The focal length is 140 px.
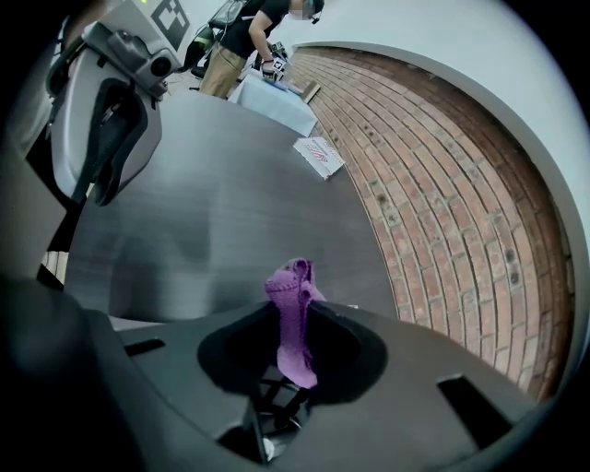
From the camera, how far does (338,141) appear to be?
750mm

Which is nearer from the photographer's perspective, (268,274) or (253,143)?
(268,274)

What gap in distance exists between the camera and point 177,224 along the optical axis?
0.547 feet

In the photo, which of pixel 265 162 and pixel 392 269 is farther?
pixel 392 269

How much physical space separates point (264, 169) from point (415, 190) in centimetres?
55.0

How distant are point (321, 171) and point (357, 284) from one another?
385 millimetres

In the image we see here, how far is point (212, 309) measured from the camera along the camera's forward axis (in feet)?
0.501

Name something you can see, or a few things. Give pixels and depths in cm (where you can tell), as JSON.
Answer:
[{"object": "cloth", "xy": [296, 323], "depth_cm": 9.4}, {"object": "separate table", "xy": [268, 93]}, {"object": "brick wall", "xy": [443, 183]}]

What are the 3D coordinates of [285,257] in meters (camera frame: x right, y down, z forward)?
(-0.014, 0.045, 0.251)

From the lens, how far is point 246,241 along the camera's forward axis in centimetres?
22.1

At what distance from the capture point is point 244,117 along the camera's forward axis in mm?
375

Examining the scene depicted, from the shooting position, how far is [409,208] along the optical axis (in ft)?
1.440

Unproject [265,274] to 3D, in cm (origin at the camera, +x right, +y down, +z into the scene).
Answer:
(-4.5, 6.6, 21.6)

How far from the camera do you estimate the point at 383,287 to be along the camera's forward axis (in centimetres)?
42.2

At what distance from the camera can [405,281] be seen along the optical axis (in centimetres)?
42.4

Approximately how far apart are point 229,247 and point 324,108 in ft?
4.152

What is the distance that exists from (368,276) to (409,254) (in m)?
0.213

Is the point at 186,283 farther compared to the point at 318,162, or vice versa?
the point at 318,162
